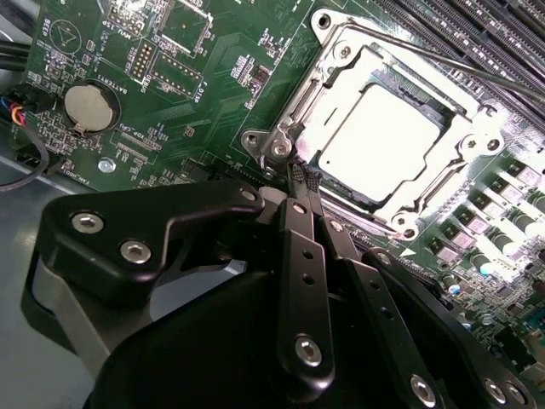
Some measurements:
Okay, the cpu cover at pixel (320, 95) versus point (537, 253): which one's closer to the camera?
The cpu cover at pixel (320, 95)
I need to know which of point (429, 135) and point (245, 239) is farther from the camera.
Point (429, 135)
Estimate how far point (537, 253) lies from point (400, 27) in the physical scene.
About 0.143 m
